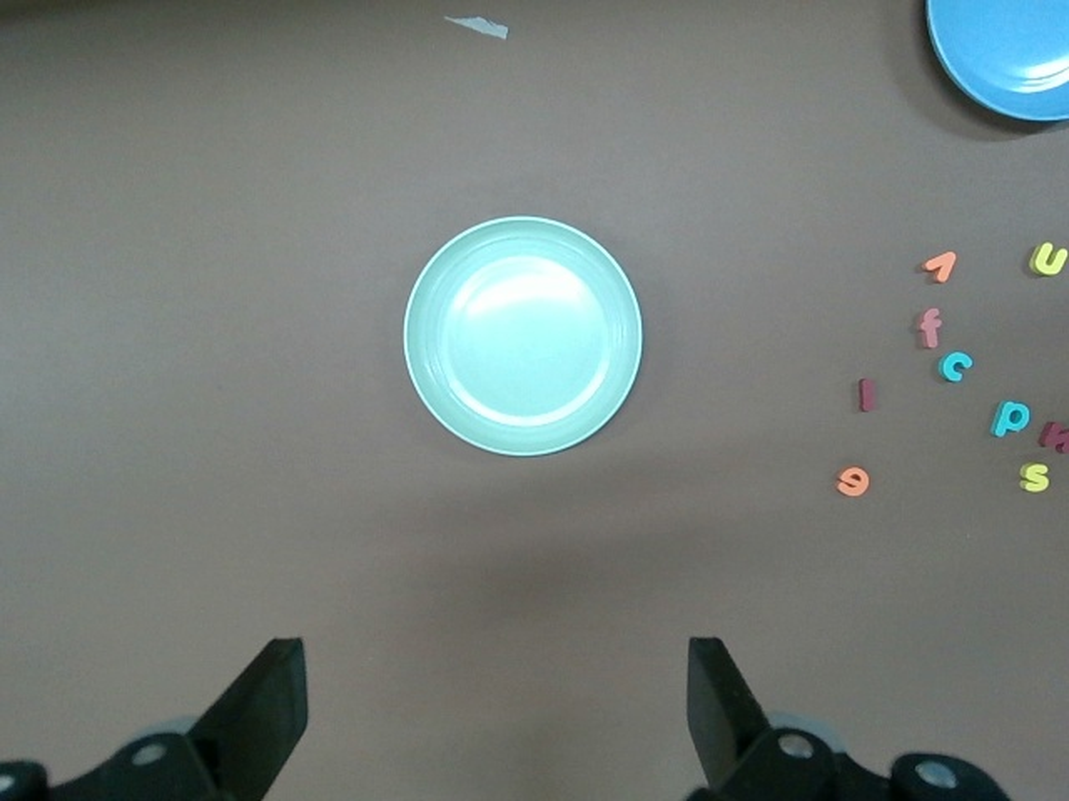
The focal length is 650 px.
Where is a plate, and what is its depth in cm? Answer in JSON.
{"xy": [521, 317], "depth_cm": 55.3}
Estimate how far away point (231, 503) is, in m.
0.58
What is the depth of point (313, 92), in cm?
54.3
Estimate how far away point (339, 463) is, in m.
0.57
